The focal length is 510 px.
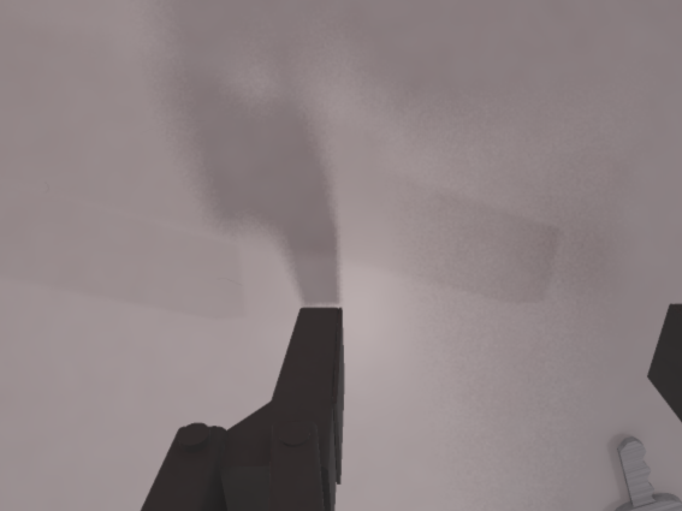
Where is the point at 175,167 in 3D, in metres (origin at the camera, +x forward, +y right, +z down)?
(0.114, -0.037, -0.019)

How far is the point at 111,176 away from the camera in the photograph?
0.378ft

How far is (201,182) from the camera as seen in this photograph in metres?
0.116

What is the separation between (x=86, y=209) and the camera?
11.9 cm

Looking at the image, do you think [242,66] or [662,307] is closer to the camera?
[242,66]

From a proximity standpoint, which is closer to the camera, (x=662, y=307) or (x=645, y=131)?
(x=645, y=131)

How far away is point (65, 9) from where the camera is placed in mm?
100

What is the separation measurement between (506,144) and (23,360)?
13.5cm

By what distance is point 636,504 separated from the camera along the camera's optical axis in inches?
6.54

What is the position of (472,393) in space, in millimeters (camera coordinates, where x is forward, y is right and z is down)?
(146, 38, 40)

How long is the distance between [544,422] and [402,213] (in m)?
0.083

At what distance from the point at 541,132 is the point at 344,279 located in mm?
57

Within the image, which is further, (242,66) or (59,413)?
(59,413)

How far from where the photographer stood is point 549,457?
0.159 metres

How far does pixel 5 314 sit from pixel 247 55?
0.297 ft

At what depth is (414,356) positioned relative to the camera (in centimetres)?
14.0

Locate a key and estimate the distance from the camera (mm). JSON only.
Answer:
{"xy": [645, 506], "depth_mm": 166}

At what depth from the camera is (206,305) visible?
5.16 inches
